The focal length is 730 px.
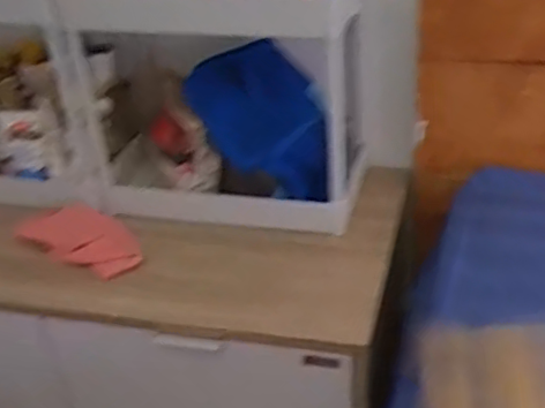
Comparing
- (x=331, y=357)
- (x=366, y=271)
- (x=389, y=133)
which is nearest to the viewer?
(x=331, y=357)

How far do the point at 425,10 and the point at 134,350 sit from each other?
61.9cm

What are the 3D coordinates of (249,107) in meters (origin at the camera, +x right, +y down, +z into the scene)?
(-0.032, -0.141, 1.073)

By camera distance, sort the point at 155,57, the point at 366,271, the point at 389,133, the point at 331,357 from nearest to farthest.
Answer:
the point at 331,357 → the point at 366,271 → the point at 155,57 → the point at 389,133

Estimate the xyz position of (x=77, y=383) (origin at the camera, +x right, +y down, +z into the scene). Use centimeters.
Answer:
(-27.5, 25.5, 105.0)

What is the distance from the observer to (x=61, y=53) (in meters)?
1.038

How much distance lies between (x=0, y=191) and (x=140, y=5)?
0.390 meters

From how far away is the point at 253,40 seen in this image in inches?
38.18

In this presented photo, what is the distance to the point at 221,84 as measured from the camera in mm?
1029

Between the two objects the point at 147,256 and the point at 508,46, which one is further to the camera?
the point at 147,256

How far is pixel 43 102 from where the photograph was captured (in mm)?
1081

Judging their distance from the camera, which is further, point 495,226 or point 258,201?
point 258,201

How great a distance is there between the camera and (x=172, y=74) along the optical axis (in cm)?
102.6

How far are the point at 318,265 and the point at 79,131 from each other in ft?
1.217

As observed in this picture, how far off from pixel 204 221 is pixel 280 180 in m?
0.158

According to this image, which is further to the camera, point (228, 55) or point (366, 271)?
point (228, 55)

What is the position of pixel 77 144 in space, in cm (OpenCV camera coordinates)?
(-26.5, -8.1, 102.3)

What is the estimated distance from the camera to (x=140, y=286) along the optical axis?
0.919 meters

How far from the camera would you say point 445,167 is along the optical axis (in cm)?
98.0

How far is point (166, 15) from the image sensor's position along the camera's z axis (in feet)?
3.054

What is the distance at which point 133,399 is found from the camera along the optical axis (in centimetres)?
111.6

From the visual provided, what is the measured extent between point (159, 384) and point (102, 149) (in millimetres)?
369

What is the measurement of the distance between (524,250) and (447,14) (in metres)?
0.285
